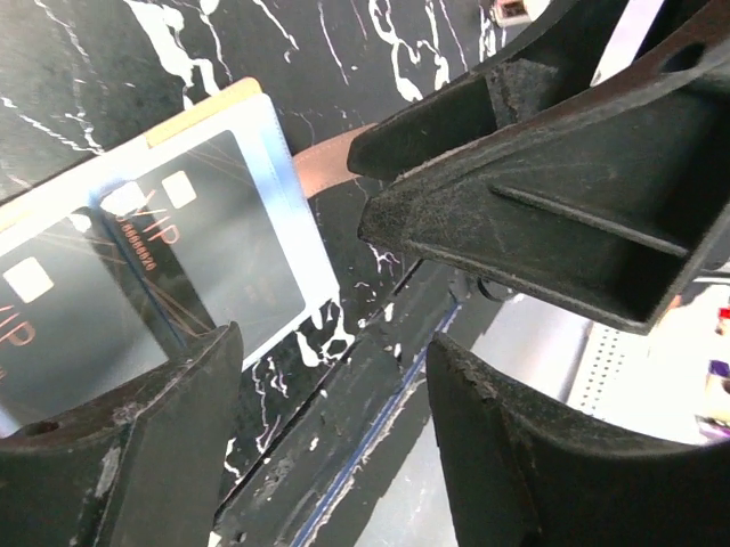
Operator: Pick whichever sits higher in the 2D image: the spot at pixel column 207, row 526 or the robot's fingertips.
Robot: The robot's fingertips are higher in the 2D image.
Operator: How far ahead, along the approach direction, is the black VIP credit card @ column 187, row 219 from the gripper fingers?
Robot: 0.046 metres ahead.
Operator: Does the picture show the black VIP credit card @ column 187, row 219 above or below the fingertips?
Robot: The black VIP credit card @ column 187, row 219 appears above the fingertips in the picture.
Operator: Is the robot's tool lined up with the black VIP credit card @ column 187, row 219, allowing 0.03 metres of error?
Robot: nope
